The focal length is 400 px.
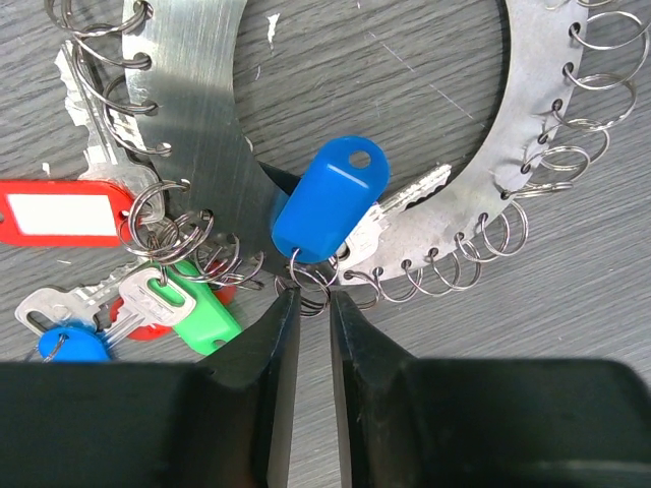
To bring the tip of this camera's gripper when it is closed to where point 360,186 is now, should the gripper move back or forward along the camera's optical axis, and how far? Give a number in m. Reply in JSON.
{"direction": "back", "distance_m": 0.036}

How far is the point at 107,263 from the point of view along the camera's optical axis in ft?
0.456

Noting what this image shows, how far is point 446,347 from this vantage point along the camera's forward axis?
0.193m

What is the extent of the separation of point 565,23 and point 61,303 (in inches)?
7.59

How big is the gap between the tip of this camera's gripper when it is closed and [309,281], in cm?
0.6

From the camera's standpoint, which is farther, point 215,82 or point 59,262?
point 59,262

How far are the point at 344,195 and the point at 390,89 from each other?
4.0cm

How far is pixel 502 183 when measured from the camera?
0.480 ft

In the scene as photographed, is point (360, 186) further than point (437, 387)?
Yes

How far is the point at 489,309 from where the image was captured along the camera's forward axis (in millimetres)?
186

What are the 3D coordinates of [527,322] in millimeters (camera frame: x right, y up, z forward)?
(102, -36, 195)

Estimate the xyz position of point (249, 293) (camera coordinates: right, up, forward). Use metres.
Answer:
(-0.027, -0.017, 0.156)

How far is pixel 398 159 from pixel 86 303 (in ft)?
0.402

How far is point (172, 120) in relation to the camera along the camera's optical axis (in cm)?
11.2

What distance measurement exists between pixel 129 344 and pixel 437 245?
0.127 m

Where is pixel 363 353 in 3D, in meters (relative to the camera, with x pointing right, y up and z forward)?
(0.009, -0.022, 0.085)

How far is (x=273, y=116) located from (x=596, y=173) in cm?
13.0

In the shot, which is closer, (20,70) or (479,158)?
(20,70)

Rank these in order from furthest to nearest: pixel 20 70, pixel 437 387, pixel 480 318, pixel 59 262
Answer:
1. pixel 480 318
2. pixel 59 262
3. pixel 20 70
4. pixel 437 387

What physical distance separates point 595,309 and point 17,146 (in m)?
0.250

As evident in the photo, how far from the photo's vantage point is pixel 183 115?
0.112m

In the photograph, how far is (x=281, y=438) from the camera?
0.089m

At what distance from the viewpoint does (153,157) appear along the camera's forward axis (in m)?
0.116

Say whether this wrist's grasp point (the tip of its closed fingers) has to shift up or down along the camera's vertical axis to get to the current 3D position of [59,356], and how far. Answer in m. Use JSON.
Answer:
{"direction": "down", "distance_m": 0.022}

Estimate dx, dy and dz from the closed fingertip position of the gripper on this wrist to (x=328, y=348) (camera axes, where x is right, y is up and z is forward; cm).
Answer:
(0.6, -2.7, 2.9)

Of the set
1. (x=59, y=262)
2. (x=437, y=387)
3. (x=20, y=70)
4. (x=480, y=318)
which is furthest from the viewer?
(x=480, y=318)

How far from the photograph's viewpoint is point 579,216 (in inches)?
6.59
